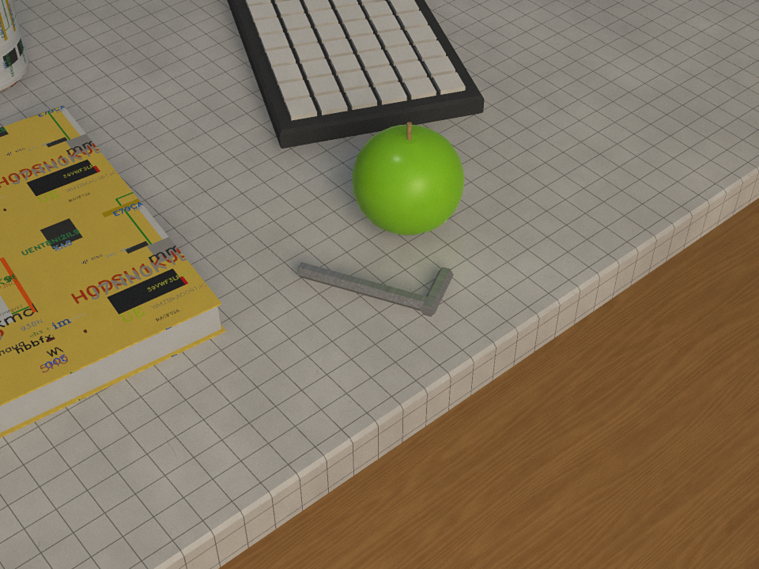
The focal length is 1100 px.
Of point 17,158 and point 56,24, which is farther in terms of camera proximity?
point 56,24

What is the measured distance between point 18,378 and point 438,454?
1032 millimetres

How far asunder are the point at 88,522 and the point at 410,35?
1.284ft

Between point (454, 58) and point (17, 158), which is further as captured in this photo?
point (454, 58)

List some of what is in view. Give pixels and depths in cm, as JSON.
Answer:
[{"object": "hex key", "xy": [380, 289], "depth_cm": 57.1}]

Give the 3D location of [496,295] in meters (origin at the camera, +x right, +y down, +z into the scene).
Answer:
(0.062, 0.006, 0.578)

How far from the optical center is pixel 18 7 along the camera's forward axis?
2.560ft

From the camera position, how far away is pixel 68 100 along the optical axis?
701 millimetres

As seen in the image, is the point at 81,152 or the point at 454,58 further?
the point at 454,58

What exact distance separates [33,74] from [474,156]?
29.8 centimetres

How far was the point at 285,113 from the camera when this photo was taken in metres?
0.668

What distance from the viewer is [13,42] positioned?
2.271 ft

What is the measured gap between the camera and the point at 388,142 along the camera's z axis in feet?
1.904

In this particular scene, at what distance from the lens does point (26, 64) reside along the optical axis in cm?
71.3

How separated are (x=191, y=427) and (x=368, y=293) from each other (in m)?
0.118

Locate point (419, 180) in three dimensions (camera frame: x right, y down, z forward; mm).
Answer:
(21, -54, 571)

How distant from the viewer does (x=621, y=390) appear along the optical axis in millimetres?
1573

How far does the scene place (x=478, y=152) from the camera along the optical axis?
66.3 centimetres
